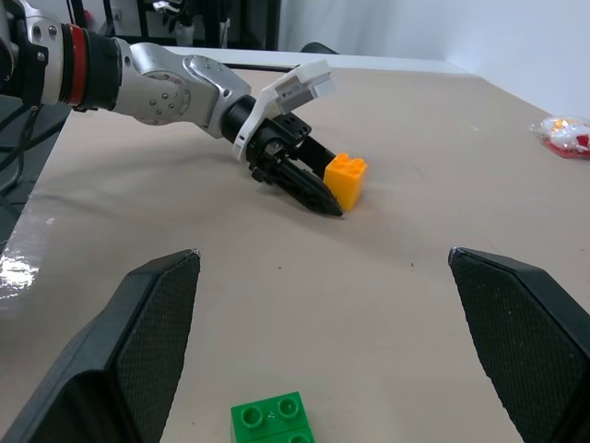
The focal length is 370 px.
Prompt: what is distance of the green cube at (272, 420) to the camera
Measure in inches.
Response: 6.5 in

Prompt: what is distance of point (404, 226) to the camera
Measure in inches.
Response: 13.5 in

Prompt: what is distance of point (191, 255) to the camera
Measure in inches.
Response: 3.8 in

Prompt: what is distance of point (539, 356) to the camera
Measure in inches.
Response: 2.7 in

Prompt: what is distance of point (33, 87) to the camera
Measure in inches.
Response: 10.4 in

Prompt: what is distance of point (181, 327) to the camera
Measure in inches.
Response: 3.4 in

